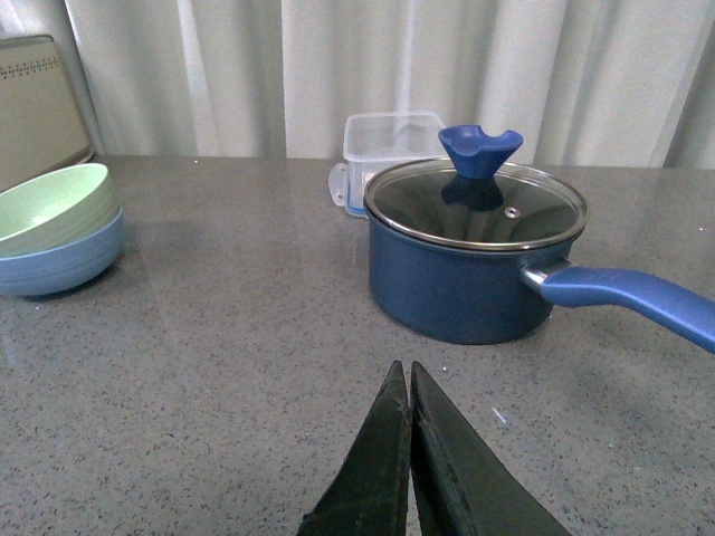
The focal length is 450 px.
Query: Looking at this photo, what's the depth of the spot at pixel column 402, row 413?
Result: approx. 80 mm
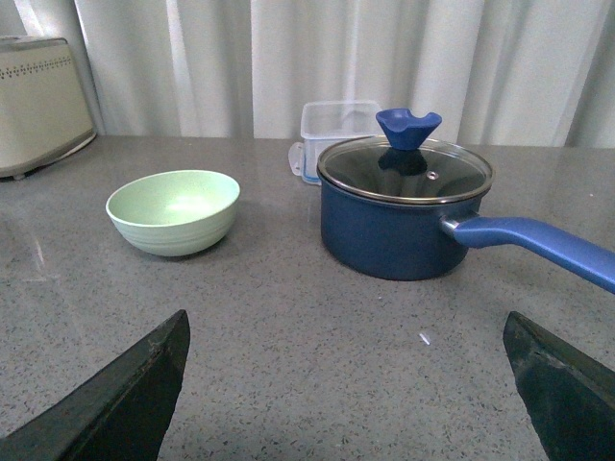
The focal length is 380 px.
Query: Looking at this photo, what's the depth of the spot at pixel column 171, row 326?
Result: approx. 90 mm
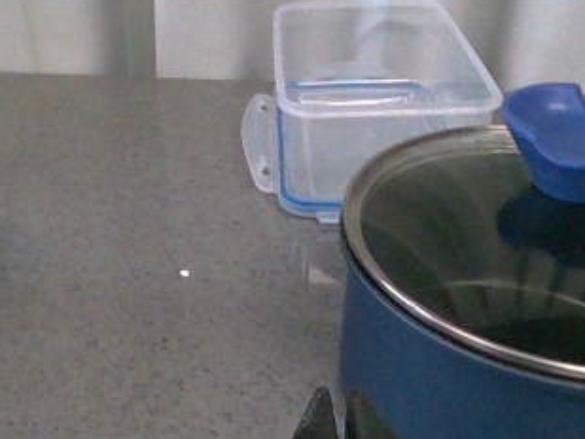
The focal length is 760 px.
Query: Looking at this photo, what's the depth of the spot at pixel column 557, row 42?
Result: approx. 625 mm
